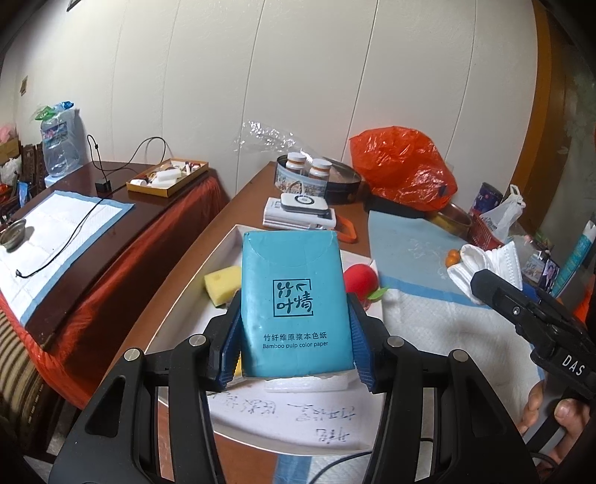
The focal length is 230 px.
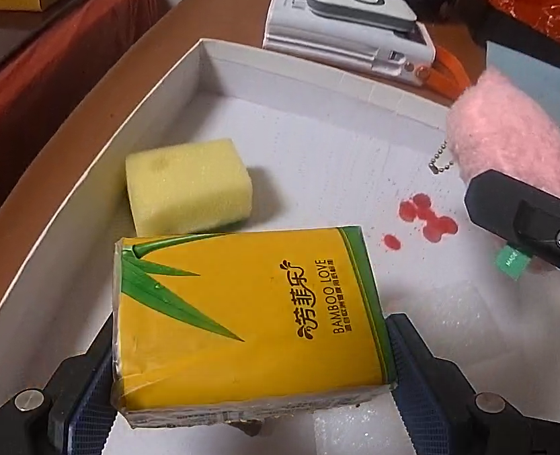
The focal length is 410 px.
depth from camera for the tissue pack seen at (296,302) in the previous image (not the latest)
Approx. 3.8 inches.
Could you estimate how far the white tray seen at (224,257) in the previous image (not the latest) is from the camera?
Approx. 14.4 inches.
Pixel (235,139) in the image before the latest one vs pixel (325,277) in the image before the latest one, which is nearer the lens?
Pixel (325,277) in the image before the latest one.
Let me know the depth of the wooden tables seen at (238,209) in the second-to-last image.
Approx. 20.1 inches.
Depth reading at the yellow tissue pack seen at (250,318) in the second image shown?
Approx. 3.9 inches.
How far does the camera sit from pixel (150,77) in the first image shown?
Approx. 25.7 inches.
